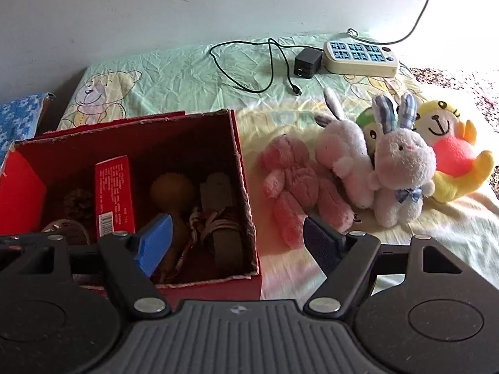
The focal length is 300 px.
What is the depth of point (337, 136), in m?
0.342
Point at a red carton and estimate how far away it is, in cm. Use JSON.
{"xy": [114, 195], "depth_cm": 30.7}
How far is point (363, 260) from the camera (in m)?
0.075
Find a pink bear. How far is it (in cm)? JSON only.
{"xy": [293, 183], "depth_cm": 34.5}
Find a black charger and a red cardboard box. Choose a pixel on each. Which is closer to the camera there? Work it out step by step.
Black charger: pixel (307, 63), depth ≈ 52.9 cm
Red cardboard box: pixel (213, 146), depth ≈ 35.8 cm
Comparison: 35.8 < 52.9
Closer: red cardboard box
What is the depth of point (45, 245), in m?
0.075
